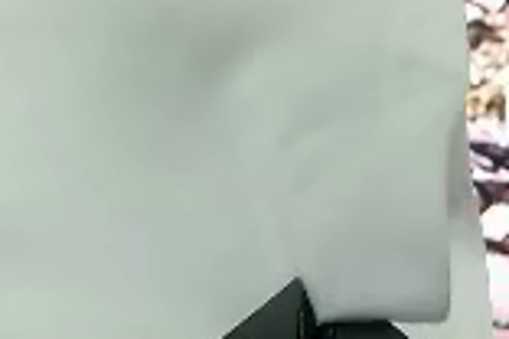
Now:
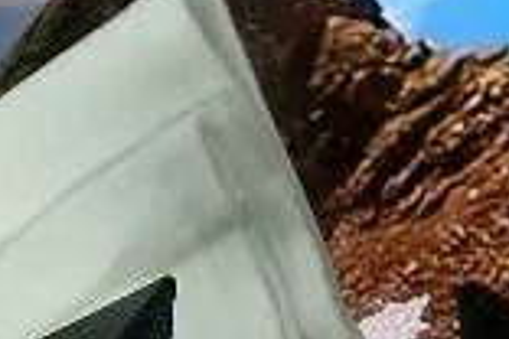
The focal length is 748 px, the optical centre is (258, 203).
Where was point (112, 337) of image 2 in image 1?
on the gripper
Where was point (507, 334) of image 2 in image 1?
on the gripper
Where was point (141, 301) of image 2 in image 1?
on the gripper
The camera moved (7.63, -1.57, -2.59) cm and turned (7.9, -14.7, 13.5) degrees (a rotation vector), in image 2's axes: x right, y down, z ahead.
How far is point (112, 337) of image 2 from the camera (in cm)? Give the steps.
Same point in image 1: it moves with the camera, so can't triangulate
Estimated depth: about 14.4 cm
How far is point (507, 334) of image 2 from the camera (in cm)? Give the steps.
Same point in image 1: it moves with the camera, so can't triangulate
Estimated depth: about 14.6 cm
